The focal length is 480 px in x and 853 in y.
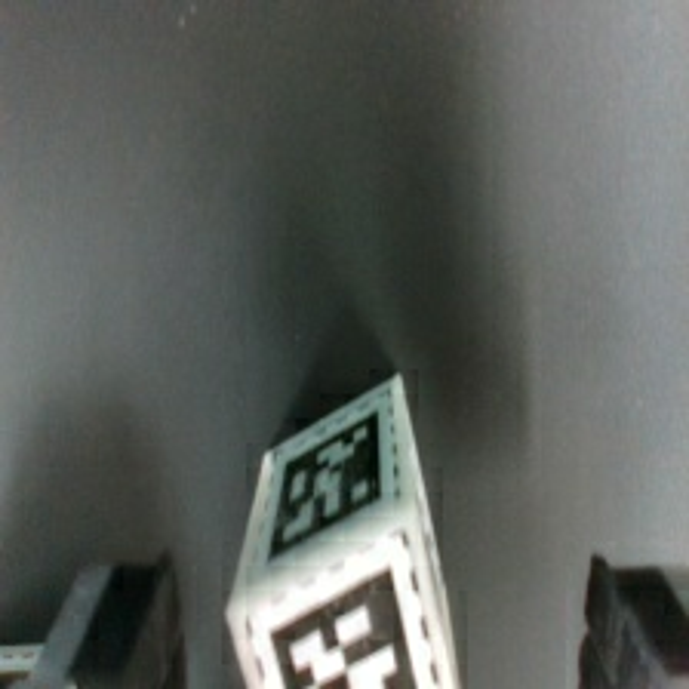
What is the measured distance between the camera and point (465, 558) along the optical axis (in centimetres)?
10.6

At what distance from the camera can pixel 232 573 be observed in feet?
0.353

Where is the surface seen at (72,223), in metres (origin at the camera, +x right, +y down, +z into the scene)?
(-0.054, -0.013, 0.095)

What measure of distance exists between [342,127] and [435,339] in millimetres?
30

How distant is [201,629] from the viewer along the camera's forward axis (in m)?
0.110

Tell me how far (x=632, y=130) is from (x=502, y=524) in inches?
1.97

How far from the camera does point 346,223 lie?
0.308 feet

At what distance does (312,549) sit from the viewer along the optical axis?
7.5 cm

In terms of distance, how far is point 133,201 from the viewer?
9.4cm

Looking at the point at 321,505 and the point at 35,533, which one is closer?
the point at 321,505

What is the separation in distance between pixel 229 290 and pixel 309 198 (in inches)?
0.76

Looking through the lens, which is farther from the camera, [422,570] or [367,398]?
[367,398]

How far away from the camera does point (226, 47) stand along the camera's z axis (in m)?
0.089

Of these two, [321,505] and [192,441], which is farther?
[192,441]

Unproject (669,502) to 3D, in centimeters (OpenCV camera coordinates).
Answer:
(6.7, 1.9, 10.3)

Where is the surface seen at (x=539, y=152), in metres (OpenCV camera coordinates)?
(0.036, -0.020, 0.091)

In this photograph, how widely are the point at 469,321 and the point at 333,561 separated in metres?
0.041

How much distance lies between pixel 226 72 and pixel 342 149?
0.023 metres

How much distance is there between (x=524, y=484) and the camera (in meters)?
0.103

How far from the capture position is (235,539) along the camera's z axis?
10.6 centimetres

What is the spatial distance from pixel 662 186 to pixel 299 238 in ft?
0.226
